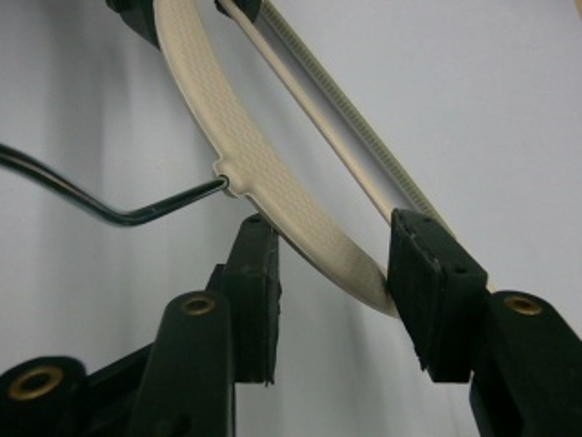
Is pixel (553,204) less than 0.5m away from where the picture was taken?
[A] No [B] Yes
[B] Yes
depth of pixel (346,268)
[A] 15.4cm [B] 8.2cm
[B] 8.2cm
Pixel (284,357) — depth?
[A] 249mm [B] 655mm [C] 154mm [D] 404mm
[C] 154mm
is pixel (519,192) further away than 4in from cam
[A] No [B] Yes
[B] Yes
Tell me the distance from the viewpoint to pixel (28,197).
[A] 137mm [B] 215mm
[A] 137mm
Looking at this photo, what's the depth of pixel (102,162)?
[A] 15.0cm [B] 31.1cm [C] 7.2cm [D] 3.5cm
[A] 15.0cm
